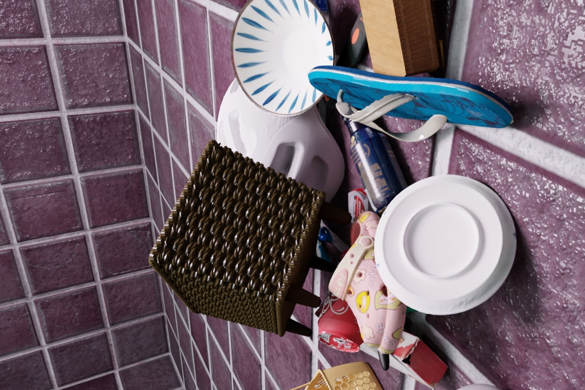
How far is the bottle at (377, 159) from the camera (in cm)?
71.8
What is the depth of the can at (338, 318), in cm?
76.7
